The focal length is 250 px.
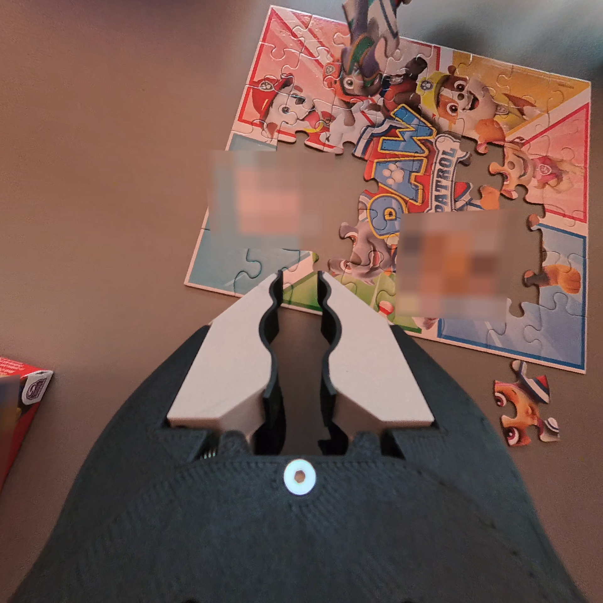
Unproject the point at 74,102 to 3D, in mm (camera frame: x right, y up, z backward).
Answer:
(-157, 138, -175)

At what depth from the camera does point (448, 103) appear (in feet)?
0.636

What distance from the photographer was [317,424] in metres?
0.150

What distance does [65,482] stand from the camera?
0.136 metres

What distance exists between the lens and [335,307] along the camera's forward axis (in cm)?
10.4

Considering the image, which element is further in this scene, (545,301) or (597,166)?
(597,166)

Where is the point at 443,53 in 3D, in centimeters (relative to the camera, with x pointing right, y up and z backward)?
(11.3, 19.8, -20.2)

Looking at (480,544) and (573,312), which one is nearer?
(480,544)

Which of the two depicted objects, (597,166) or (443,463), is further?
(597,166)

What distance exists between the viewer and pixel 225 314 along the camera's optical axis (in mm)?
100

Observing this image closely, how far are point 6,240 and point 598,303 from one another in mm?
387

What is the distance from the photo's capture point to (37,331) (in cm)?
14.8

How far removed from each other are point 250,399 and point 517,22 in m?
0.355

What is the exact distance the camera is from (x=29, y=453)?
13.7 cm

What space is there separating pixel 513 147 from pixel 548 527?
252mm

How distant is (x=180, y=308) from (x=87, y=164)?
118mm

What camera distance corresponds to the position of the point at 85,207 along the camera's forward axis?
16.3cm

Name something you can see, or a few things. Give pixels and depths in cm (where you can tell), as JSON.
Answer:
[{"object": "colourful cartoon jigsaw puzzle", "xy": [554, 107], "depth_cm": 19.9}, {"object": "red puzzle box", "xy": [19, 408]}]
